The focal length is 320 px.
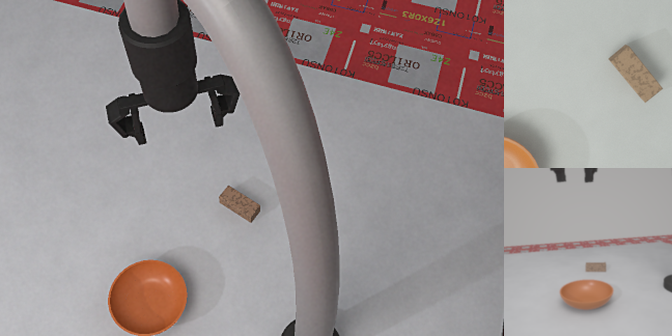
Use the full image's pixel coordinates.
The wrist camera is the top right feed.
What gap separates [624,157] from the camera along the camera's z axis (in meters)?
0.410

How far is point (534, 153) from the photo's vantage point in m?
0.399

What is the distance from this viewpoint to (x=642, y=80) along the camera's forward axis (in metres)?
0.366

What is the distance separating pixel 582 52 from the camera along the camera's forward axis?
0.378m

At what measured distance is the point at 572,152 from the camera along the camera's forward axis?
40.3cm

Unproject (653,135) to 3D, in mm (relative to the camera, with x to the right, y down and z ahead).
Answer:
(82, 65, 407)

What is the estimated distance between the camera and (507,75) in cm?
37.6

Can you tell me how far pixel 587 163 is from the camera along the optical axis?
0.407m

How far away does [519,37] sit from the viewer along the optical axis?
1.208ft

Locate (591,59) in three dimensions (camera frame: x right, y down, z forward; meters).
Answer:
(0.005, -0.029, 0.380)

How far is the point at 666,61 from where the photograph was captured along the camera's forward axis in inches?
15.28
